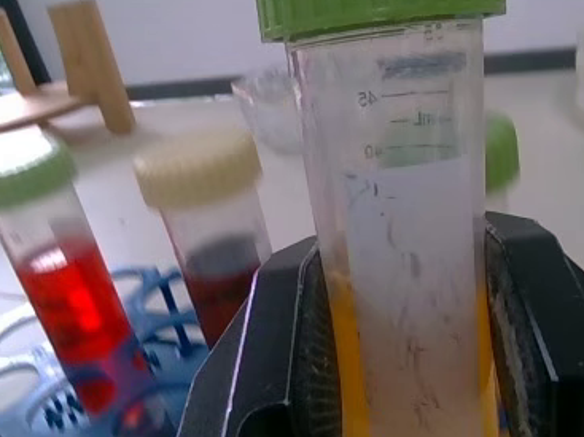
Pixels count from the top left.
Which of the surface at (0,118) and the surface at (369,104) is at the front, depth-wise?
surface at (369,104)
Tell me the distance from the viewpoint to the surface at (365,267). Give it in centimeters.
8.5
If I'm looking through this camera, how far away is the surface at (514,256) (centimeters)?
7.9
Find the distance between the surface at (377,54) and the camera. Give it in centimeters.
7.6
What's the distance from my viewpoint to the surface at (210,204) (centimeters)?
17.6
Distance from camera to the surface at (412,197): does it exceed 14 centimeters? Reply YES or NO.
NO.
